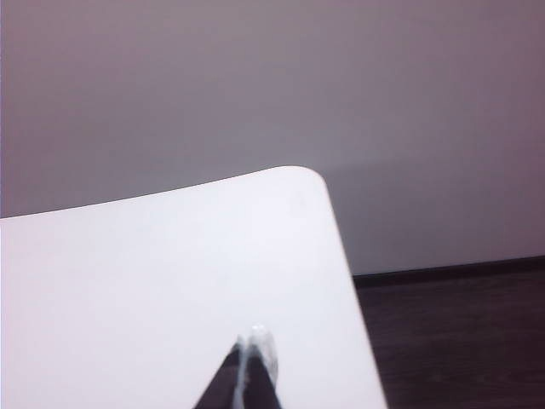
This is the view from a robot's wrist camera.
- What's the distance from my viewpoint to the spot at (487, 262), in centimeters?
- 117.4 cm
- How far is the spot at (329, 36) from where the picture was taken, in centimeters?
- 70.2 cm
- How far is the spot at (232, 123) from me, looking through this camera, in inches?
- 31.7 in
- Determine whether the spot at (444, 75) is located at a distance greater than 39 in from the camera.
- no
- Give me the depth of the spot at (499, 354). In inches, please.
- 42.8 in
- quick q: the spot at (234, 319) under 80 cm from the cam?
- yes
